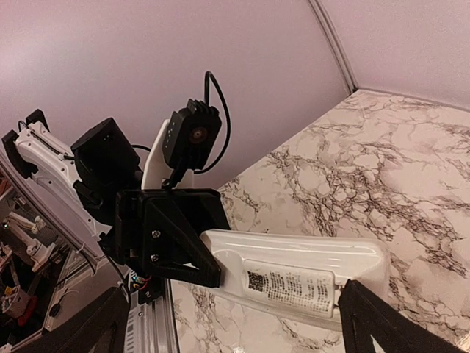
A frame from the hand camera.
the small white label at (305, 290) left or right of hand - right
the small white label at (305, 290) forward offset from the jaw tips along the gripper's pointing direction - 1.2cm
